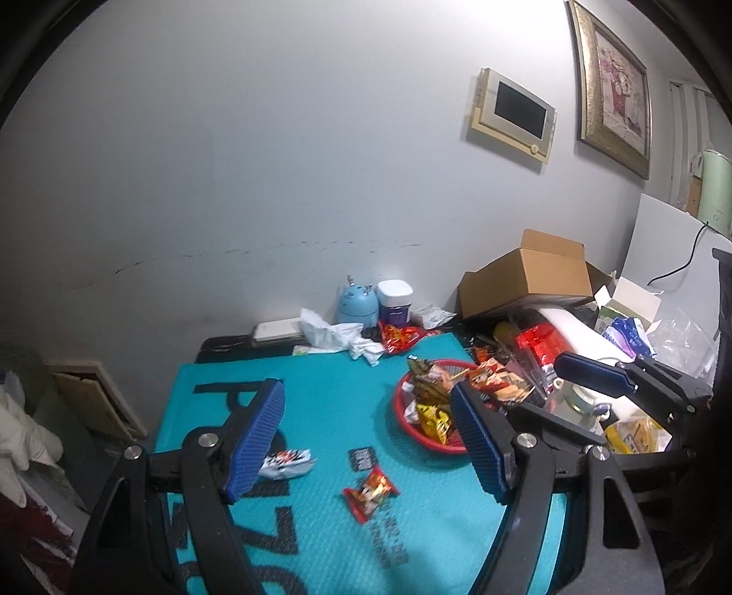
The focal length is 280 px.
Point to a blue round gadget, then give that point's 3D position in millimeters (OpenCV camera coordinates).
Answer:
[356, 305], at (-16, -9, 549)

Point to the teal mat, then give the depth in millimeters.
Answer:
[329, 411], 427 millimeters

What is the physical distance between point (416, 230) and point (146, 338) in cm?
70.8

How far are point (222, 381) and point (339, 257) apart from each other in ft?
1.105

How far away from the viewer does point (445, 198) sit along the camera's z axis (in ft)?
1.778

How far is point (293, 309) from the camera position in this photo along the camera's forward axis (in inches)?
23.78

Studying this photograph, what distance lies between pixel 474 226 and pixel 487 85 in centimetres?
32.7

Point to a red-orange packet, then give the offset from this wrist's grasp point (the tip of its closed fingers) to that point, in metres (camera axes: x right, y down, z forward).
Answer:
[371,487], offset (0.009, 0.181, 0.160)

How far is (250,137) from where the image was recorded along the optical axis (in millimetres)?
408

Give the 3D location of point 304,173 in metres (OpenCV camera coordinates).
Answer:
(-0.111, -0.251, 0.466)

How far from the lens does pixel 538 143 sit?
47.0 cm

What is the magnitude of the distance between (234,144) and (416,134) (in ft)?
1.124

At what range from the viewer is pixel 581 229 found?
647 mm

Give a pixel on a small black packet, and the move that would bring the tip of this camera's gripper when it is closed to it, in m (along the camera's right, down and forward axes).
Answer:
(360, 457), offset (-0.005, 0.174, 0.227)

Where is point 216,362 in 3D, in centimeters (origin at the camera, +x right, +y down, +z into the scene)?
(-30.3, 10.8, 51.0)

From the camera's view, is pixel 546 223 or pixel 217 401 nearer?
pixel 217 401

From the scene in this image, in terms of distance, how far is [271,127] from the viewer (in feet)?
1.334

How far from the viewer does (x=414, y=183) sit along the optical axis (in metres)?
0.515

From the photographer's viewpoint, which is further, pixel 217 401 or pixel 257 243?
pixel 257 243

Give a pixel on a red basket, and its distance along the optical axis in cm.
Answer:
(398,411), 36.7 cm

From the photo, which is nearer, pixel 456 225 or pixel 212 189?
pixel 212 189

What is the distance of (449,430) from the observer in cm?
35.0

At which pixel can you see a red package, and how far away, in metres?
(540, 343), 0.460 metres
